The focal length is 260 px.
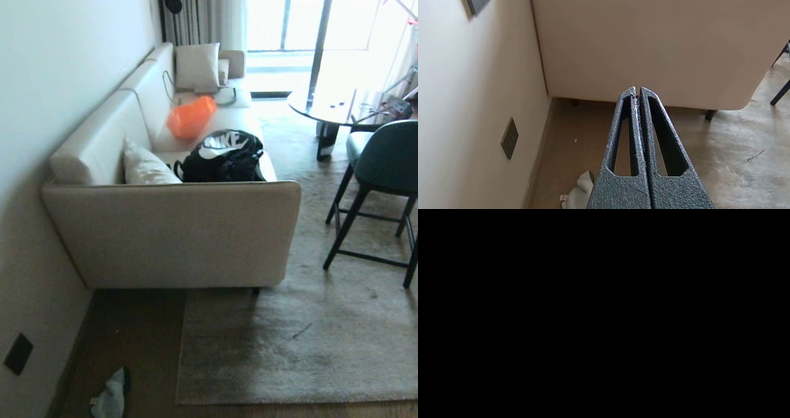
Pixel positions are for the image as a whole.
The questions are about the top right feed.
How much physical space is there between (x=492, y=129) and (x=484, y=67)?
0.142m

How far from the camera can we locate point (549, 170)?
3.377 ft

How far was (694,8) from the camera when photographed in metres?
0.767

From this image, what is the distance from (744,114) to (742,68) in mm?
428

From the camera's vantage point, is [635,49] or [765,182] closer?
[635,49]

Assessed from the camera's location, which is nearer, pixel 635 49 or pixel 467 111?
pixel 467 111

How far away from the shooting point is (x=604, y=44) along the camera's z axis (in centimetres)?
88.3

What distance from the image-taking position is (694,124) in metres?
1.202

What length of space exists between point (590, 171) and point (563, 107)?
1.178ft

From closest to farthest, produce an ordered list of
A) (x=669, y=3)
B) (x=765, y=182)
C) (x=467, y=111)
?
(x=467, y=111) < (x=669, y=3) < (x=765, y=182)

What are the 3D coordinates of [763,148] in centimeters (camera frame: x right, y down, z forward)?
(71.3, 19.7, 112.7)

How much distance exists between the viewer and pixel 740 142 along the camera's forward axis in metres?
1.142

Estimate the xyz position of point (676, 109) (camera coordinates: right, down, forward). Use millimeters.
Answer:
(352, 28, 1262)

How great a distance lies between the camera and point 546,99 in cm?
107.2

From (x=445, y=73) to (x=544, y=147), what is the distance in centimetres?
68.2

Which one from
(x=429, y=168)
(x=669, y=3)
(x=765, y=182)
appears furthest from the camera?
(x=765, y=182)

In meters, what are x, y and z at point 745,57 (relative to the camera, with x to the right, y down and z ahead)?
(0.488, -0.162, 0.882)

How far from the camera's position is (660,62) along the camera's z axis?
92.1 centimetres

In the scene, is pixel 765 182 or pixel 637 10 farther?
pixel 765 182

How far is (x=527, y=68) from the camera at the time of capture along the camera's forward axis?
80.2cm

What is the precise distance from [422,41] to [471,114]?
170 millimetres

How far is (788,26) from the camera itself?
2.587 feet

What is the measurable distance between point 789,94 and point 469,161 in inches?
60.97
